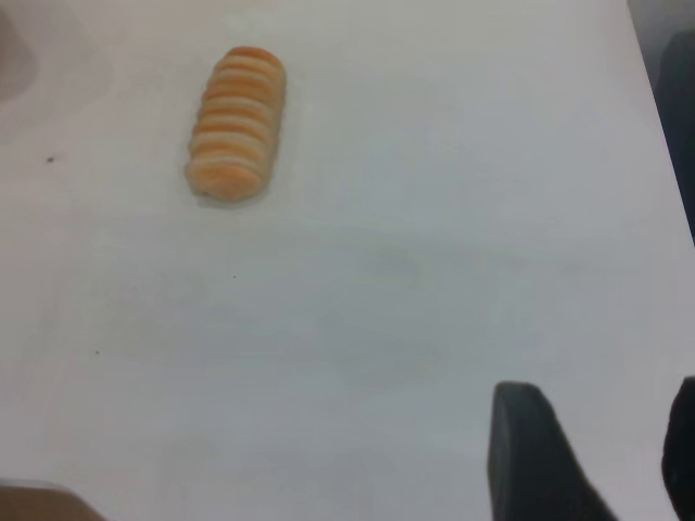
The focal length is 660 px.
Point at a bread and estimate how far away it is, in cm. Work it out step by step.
Location: (232, 147)
Opposite edges: (198, 114), (278, 134)
Size in pixels = √((278 − 198)² + (134 − 114)²) = 82 px
True size ≈ 6.3 cm
Depth = focal length × true size ÷ size in pixels = 660 × 6.3 ÷ 82 = 50.7 cm
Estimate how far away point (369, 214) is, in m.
0.523
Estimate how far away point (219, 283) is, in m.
0.480
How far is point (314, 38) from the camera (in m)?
0.618
